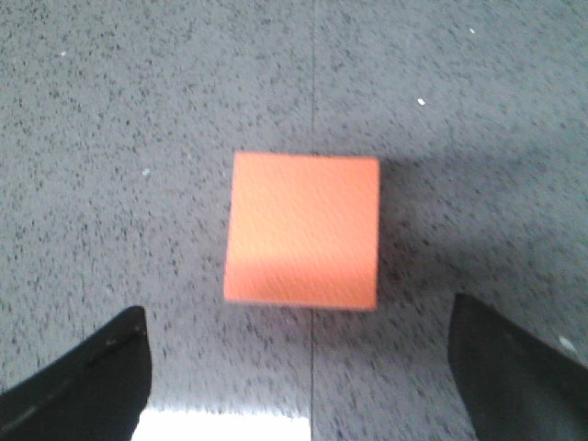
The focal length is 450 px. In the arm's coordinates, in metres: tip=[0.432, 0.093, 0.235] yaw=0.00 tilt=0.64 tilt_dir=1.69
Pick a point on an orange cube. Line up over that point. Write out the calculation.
Orange cube: pixel (303, 250)
Where the gripper would land: (321, 336)
Error right in the image ≈ -0.003 m
Error up in the image ≈ 0.033 m
Image right, in the arm's axes = (cos(yaw), sin(yaw)) = (cos(0.00), sin(0.00)) = (1.000, 0.000)
Image up, in the arm's axes = (-sin(yaw), cos(yaw)) = (0.000, 1.000)
Move = error right · image right + error up · image up = -0.003 · (1.000, 0.000) + 0.033 · (0.000, 1.000) = (-0.003, 0.033) m
New position = tip + move = (0.432, 0.093) + (-0.003, 0.033) = (0.429, 0.126) m
Length of the move = √((-0.003)² + 0.033²) = 0.033 m
Lined up before moving (within 0.02 m)? 0.033 ≥ 0.02, so no
